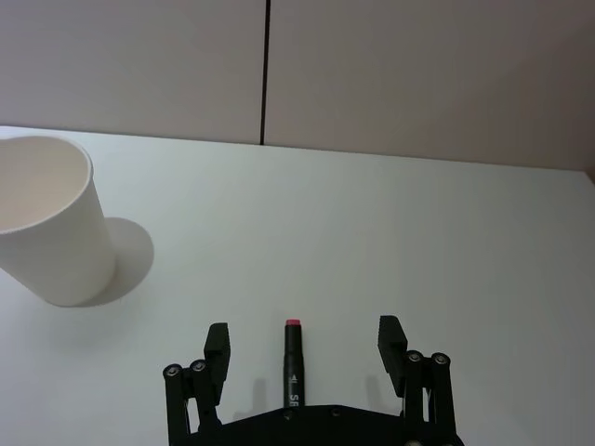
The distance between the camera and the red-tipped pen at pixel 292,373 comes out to 26.6 centimeters.
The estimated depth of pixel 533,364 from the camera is 31.2 centimeters.
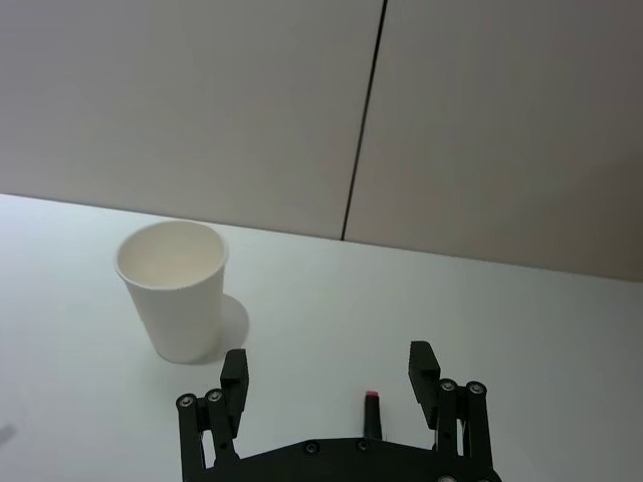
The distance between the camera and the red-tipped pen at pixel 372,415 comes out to 33.8 centimeters.
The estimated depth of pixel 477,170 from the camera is 45.5 centimeters.
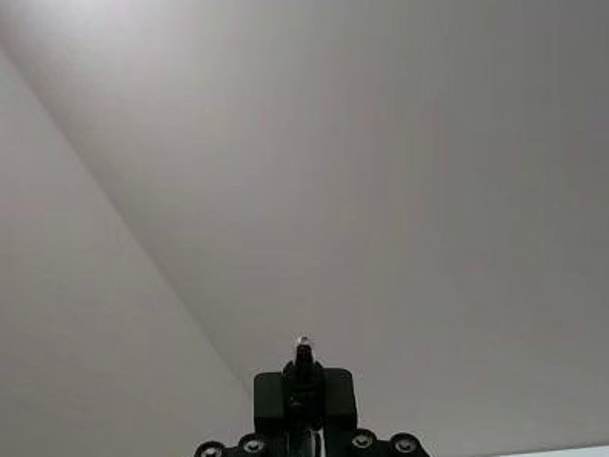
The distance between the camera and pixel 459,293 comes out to 61.9 centimeters.
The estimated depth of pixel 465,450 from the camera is 72.5 centimeters.
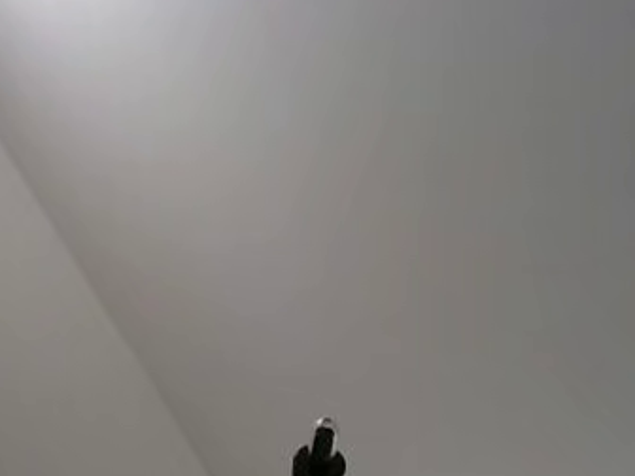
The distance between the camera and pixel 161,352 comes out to 95.9 centimeters.
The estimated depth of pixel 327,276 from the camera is 69.1 centimeters.
